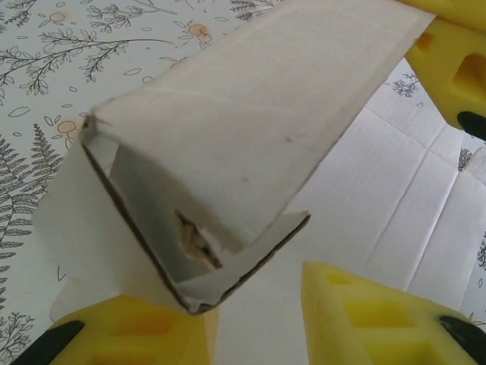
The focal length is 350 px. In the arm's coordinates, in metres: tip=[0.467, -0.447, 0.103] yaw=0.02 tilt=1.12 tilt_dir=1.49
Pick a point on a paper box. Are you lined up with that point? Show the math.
Paper box: at (251, 133)
Spot straight below the gripper: (261, 280)
Error right in the picture ~ -0.014 m
Error up in the picture ~ -0.001 m
Picture right, in the arm's axes = (cos(yaw), sin(yaw)) = (cos(0.02), sin(0.02)) = (1.000, 0.020)
Picture up, in the arm's axes = (-sin(yaw), cos(yaw)) = (-0.020, 1.000)
Move = error right * picture right + error up * picture up = -0.014 * (1.000, 0.020) + (-0.001) * (-0.020, 1.000) = (-0.014, -0.001) m
Goal = tip + move = (0.467, -0.447) + (-0.014, -0.001) = (0.453, -0.448) m
Length of the move = sqrt((-0.014)**2 + (-0.001)**2) = 0.014 m
Lined up (within 0.02 m)? 0.014 < 0.02, so yes
